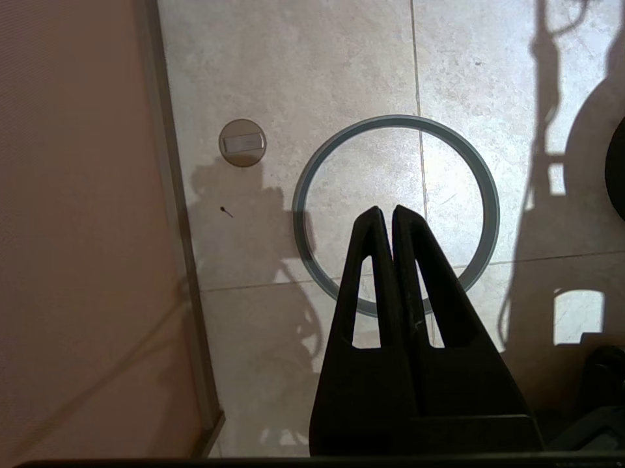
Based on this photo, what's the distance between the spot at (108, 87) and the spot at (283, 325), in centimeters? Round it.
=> 34 centimeters.
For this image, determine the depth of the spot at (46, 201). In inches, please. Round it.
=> 13 inches.
